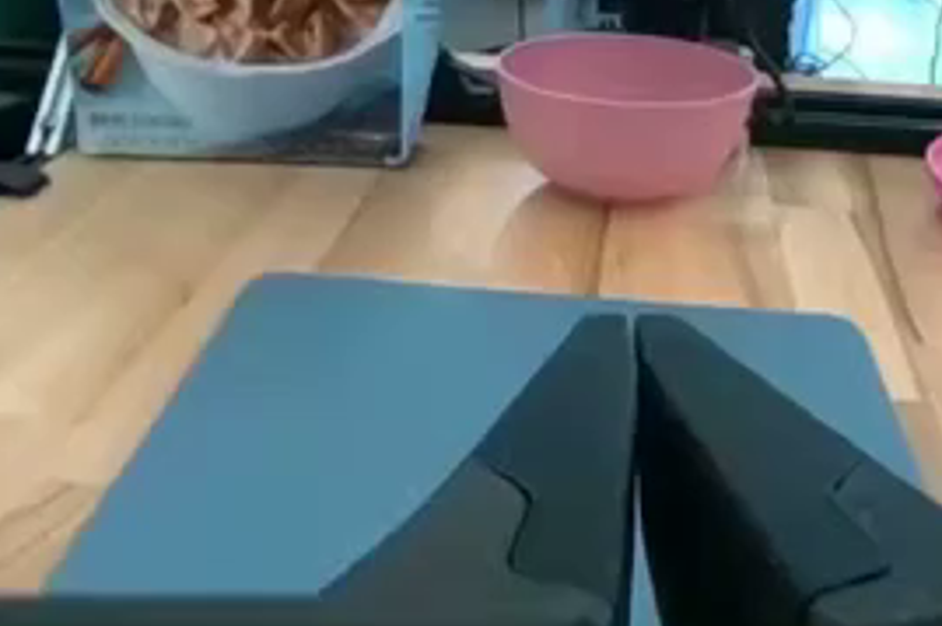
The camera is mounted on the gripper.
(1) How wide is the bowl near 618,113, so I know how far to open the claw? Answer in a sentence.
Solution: That'd be about 130 millimetres.
